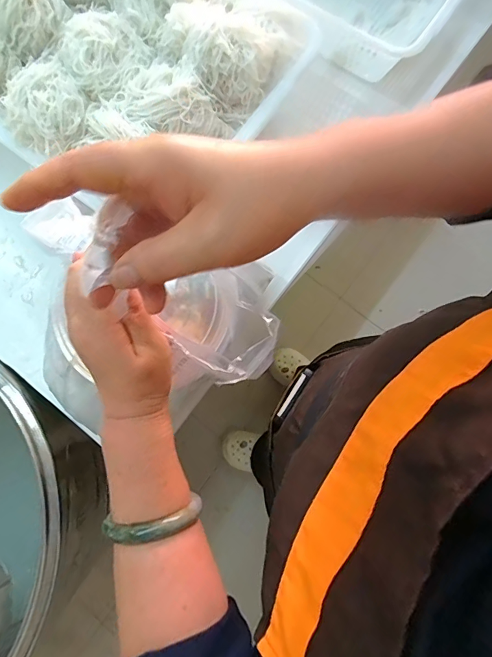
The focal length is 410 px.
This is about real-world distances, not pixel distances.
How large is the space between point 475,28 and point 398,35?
6.80 inches

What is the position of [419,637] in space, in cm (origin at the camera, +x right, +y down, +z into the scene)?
(6.5, 11.7, 17.3)

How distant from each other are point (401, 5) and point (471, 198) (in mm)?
632

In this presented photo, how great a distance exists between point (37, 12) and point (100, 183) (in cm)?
47.0

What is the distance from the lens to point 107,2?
50.1 cm

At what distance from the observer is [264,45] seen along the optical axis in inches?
18.41

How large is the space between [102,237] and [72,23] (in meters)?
0.43

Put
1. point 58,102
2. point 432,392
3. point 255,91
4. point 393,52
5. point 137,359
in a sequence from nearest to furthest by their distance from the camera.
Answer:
point 432,392 → point 137,359 → point 58,102 → point 255,91 → point 393,52

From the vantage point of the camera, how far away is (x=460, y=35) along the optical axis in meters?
0.70

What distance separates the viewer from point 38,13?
45.8cm

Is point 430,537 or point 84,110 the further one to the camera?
point 84,110

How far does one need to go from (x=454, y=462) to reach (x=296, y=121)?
0.64 metres

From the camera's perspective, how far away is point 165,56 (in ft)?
1.54

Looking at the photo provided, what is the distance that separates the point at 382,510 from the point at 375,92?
2.221 ft

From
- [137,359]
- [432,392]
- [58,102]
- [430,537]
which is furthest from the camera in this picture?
[58,102]

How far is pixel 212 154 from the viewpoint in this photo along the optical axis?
173 mm

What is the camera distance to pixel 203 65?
45.5 centimetres

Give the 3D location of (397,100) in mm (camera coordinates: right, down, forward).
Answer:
(249, -380, 665)

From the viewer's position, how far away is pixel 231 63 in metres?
0.45

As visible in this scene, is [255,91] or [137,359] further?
[255,91]

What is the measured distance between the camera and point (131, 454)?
0.941 ft

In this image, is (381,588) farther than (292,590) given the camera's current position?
No

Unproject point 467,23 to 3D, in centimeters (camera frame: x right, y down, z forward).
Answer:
(38.3, -53.3, 69.5)
